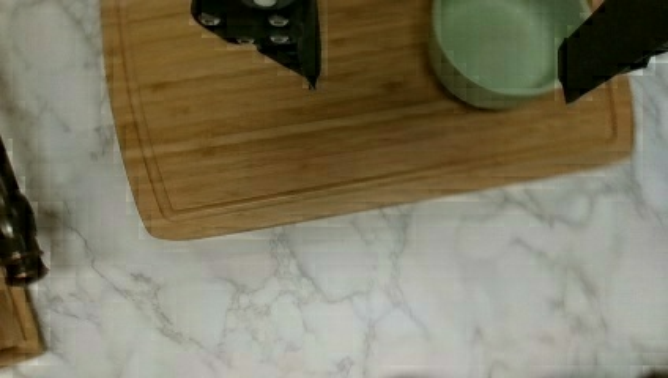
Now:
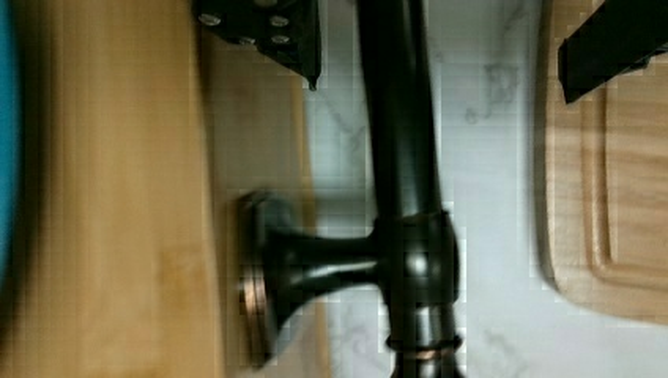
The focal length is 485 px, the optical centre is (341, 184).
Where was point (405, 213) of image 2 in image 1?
out of view
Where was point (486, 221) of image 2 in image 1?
[114, 212]
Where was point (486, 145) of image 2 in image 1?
[104, 170]
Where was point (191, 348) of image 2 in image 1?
out of view
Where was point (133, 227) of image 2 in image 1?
out of view
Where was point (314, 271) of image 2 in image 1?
out of view
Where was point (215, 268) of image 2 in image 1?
out of view
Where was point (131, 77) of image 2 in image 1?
out of view
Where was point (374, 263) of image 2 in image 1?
out of view
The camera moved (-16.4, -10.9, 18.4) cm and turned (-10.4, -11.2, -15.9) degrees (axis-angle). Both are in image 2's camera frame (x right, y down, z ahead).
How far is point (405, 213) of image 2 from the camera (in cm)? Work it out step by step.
Match in image 1: out of view, so can't triangulate
Estimated depth ≈ 15.0 cm
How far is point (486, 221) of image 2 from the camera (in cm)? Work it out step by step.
Match in image 1: (114, 212)
Lens distortion: small
Corrected for the turn = (114, 212) rotated by (10.4, 11.2, 15.9) degrees = (230, 78)
Disparity in x = 230 - 486 = -256 px
Pixels from centre = 230 - 341 = -111 px
Depth = (focal length * move right - pixels from centre * move ahead) / disparity = (485 * (-16.4) - (-111) * 18.4) / (-256) = (-7954 - (-2042.4)) / (-256) = -5911.6 / (-256) = 23.1 cm
